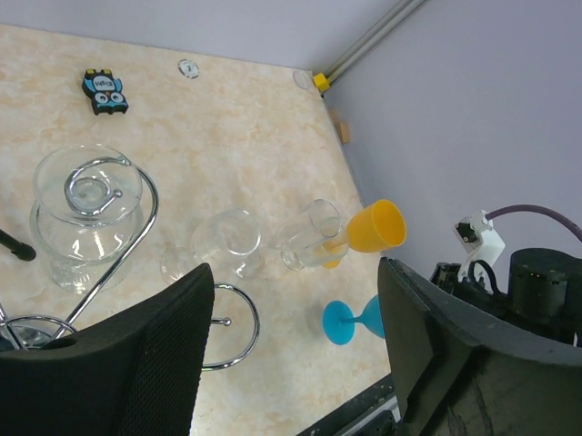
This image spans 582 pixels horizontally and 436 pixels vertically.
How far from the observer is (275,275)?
693mm

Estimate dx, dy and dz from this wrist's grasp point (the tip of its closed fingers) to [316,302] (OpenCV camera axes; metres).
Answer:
(0.042, 0.137, 0.575)

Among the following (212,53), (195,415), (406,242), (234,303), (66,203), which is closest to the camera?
(66,203)

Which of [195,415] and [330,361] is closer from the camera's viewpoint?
[195,415]

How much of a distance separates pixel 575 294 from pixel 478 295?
0.099 metres

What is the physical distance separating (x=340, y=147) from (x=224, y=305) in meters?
0.483

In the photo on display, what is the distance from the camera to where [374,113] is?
928 mm

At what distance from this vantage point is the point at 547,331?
359mm

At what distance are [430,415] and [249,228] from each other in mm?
394

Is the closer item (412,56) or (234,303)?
(234,303)

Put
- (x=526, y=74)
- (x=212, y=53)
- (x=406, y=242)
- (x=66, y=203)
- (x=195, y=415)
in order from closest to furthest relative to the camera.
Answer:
(x=66, y=203) < (x=195, y=415) < (x=526, y=74) < (x=212, y=53) < (x=406, y=242)

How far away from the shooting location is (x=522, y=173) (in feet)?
2.305

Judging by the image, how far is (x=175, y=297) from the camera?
0.104 metres

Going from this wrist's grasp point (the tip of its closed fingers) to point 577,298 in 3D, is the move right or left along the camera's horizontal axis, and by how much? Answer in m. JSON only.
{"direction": "right", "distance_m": 0.254}

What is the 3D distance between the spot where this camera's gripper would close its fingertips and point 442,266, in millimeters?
357

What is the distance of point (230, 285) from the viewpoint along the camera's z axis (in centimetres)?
61.7

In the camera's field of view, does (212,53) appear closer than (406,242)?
Yes

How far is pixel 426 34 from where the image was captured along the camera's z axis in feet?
2.635

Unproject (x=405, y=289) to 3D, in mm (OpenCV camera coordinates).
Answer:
(33, 21, 113)

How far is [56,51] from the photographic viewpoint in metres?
0.598

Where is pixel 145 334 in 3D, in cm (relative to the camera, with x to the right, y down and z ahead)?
(-3.0, 2.4, 8.2)

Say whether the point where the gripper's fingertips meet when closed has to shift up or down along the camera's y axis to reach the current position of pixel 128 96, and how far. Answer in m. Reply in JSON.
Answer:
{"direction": "up", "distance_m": 0.217}

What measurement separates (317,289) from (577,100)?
543 mm

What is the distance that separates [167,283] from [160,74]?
0.373 metres

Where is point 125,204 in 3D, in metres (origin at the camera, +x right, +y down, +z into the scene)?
(-0.099, -0.008, 0.238)

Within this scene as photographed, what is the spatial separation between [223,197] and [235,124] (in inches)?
6.32

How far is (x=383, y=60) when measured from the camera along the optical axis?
0.887 m
